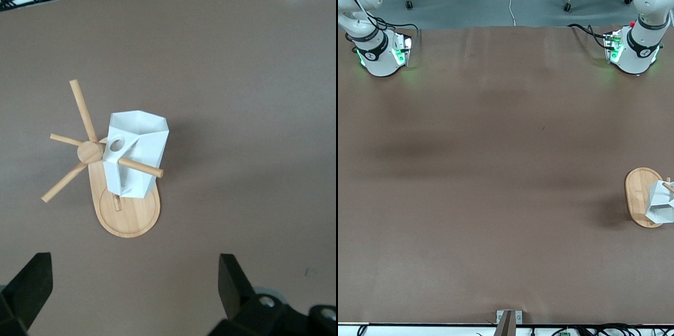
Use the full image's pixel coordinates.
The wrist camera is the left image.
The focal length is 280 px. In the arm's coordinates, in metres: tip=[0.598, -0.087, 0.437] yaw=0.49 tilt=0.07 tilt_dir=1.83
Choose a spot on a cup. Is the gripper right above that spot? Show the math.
Cup: pixel (134, 156)
Where the gripper would land: (145, 189)
Gap right in the image: about -0.009 m
Gap up in the image: about 0.068 m
Image right, in the arm's axes = (cos(yaw), sin(yaw)) = (cos(0.49), sin(0.49)) = (0.882, 0.471)
Image up, in the arm's axes = (-sin(yaw), cos(yaw)) = (-0.471, 0.882)
Move = gap right * image right + gap up * image up = -0.009 * (0.882, 0.471) + 0.068 * (-0.471, 0.882) = (-0.040, 0.056) m
New position = tip + move = (0.598, -0.087) + (-0.040, 0.056) = (0.558, -0.031) m
Length of the move = sqrt((-0.040)^2 + 0.056^2) = 0.069 m
Lined up (within 0.02 m)? 0.069 >= 0.02, so no
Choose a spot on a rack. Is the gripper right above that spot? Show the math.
Rack: pixel (130, 214)
Where the gripper would land: (145, 189)
Gap right in the image: about -0.034 m
Gap up in the image: about -0.052 m
Image right, in the arm's axes = (cos(yaw), sin(yaw)) = (cos(0.49), sin(0.49)) = (0.882, 0.471)
Image up, in the arm's axes = (-sin(yaw), cos(yaw)) = (-0.471, 0.882)
Move = gap right * image right + gap up * image up = -0.034 * (0.882, 0.471) + (-0.052) * (-0.471, 0.882) = (-0.005, -0.062) m
New position = tip + move = (0.598, -0.087) + (-0.005, -0.062) = (0.593, -0.149) m
Length of the move = sqrt((-0.005)^2 + (-0.062)^2) = 0.062 m
Lined up (within 0.02 m)? 0.062 >= 0.02, so no
